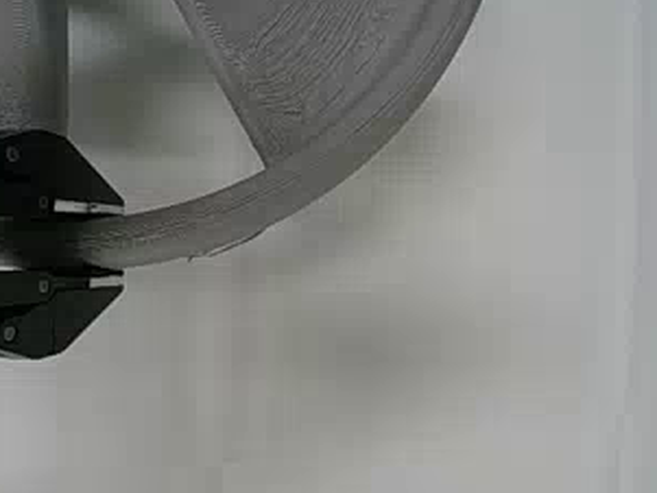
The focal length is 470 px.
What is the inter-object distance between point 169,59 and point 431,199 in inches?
6.55

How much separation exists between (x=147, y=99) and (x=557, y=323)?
28.7 centimetres

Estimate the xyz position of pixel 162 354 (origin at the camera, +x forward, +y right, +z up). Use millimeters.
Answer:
(243, -87, -56)

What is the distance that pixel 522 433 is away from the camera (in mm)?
313

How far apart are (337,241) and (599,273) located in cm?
19.2

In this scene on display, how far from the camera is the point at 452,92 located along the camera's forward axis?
0.964ft

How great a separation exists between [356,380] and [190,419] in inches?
3.74

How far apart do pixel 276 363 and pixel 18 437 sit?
13.1 centimetres

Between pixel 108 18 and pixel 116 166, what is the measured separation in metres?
0.071

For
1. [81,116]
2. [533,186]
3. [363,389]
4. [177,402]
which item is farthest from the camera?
[533,186]

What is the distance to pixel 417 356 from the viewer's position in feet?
0.947

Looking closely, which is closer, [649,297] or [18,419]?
[18,419]

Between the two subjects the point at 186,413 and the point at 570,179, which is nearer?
the point at 186,413

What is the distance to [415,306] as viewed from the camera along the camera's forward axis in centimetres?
28.7

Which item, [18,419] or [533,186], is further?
[533,186]

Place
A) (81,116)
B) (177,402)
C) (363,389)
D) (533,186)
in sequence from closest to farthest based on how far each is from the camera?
1. (81,116)
2. (177,402)
3. (363,389)
4. (533,186)

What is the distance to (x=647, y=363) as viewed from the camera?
0.346 metres

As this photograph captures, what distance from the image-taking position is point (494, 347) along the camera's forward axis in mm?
305

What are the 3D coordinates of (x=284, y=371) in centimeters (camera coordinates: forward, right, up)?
(26.3, -2.5, -7.0)

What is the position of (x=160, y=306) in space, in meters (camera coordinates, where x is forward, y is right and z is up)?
(0.242, -0.087, -0.031)

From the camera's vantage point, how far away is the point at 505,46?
0.305 meters

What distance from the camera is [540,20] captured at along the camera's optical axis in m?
0.313

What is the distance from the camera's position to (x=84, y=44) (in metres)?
0.218
